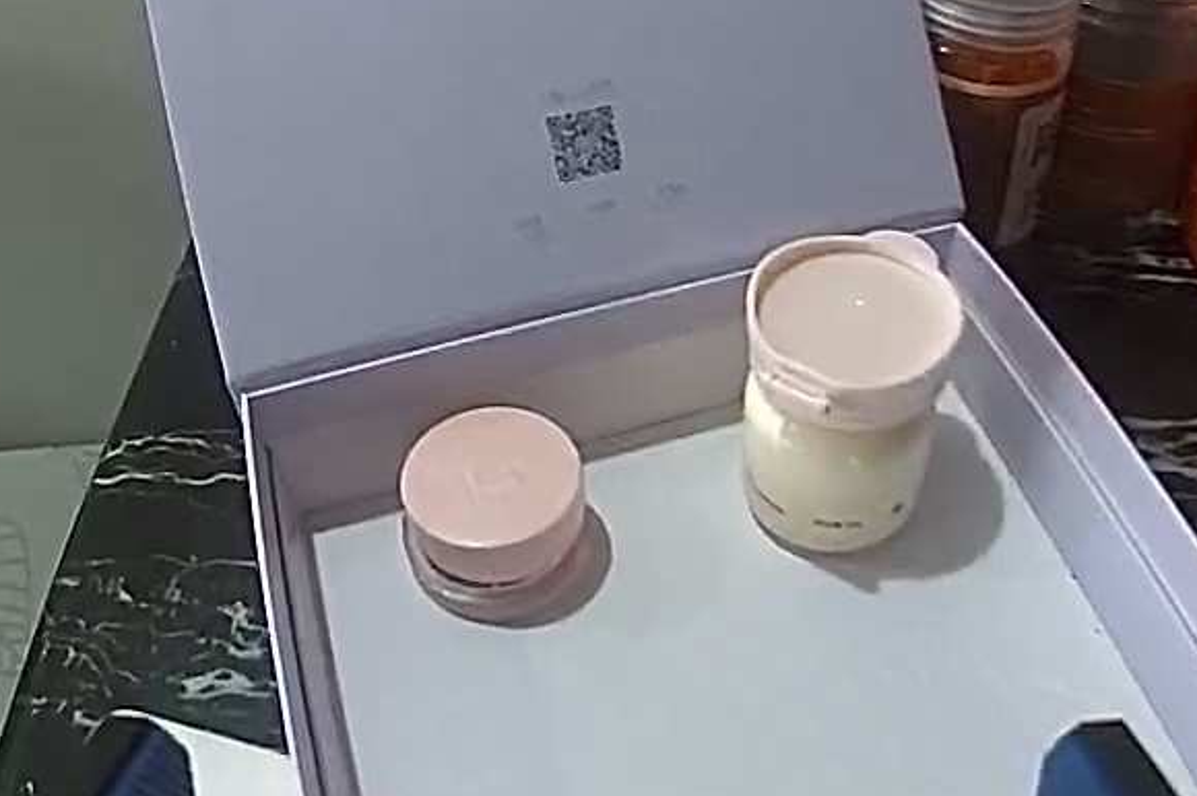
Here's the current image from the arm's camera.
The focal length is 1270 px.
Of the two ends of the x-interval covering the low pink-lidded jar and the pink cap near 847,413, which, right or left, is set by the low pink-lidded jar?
Left.
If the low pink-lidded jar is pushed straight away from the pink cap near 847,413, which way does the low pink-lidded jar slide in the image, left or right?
Left.
